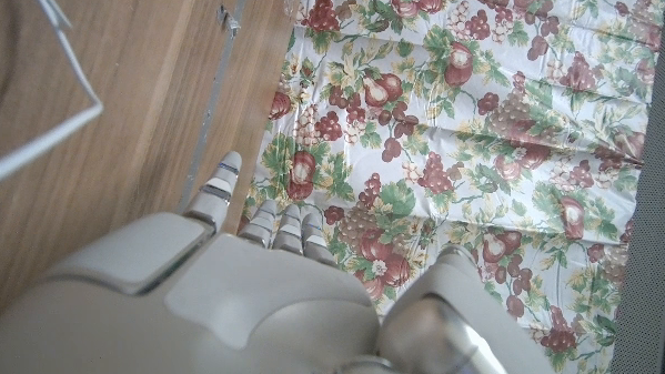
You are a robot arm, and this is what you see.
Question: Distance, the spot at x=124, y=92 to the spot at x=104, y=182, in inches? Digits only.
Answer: 2

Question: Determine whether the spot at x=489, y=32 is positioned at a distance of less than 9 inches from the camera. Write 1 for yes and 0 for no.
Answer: 0

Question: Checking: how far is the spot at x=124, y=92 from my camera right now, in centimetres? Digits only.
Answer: 16

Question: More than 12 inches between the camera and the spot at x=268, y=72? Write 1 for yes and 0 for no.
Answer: 1

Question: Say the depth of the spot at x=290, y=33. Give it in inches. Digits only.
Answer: 21

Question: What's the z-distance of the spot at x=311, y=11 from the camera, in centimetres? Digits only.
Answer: 56

